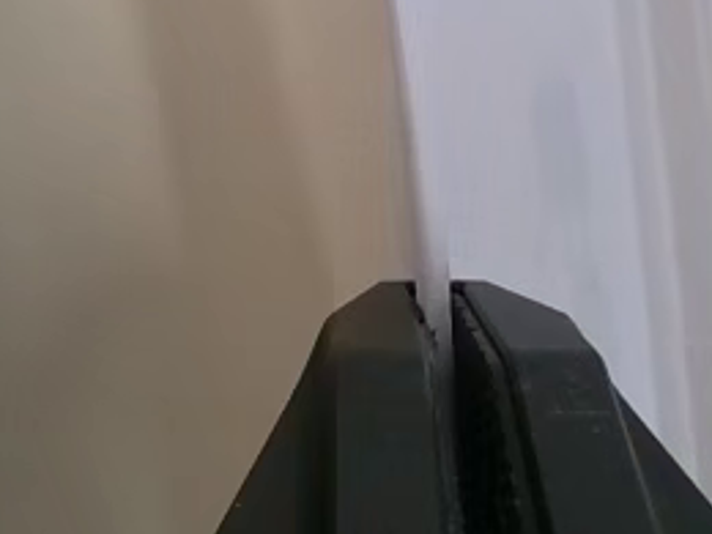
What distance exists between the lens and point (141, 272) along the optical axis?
138mm

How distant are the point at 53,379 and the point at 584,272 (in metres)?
0.078

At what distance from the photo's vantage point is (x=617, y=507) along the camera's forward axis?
0.067 m

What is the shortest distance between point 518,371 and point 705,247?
0.377ft

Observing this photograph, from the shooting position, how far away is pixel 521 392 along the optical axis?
74 millimetres

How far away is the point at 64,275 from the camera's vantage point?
0.127 metres

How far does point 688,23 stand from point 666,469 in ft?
0.435

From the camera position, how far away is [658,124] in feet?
0.584

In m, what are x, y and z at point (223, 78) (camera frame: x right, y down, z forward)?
(-0.020, -0.028, 0.159)

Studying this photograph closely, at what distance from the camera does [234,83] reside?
16.0cm

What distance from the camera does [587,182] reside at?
163 millimetres

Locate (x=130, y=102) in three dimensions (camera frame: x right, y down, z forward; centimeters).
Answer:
(-3.0, -2.2, 14.2)

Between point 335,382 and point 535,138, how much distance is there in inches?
3.52

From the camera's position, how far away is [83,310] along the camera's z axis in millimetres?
128

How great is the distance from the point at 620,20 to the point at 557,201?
0.123 ft

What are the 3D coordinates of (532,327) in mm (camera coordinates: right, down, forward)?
(14, 5, 84)

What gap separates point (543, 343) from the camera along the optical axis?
3.17 inches
